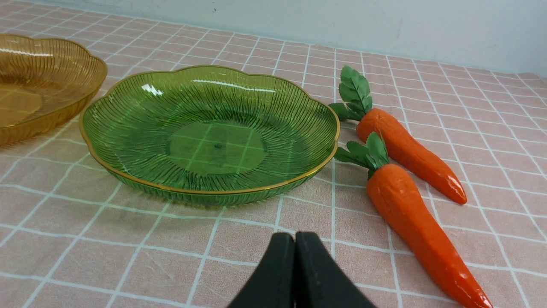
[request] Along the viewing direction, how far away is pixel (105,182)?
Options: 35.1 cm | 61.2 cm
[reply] 35.1 cm
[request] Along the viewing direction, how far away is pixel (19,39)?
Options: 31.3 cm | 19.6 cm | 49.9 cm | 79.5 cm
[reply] 49.9 cm
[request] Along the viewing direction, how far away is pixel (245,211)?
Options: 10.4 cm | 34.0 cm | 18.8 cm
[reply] 34.0 cm
